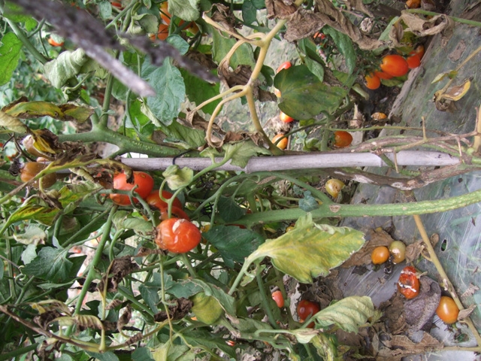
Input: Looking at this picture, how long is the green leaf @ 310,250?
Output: Somewhere around 11.9 centimetres.
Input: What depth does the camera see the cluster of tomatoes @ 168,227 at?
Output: Around 63.4 centimetres.
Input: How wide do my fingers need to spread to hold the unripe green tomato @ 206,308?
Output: Somewhere near 3.4 centimetres.
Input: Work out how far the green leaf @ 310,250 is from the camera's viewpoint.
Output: Estimated at 62.6 centimetres.
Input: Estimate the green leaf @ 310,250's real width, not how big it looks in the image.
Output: Roughly 6.4 centimetres.
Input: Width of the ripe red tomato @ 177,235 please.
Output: Best guess: 3.5 centimetres.
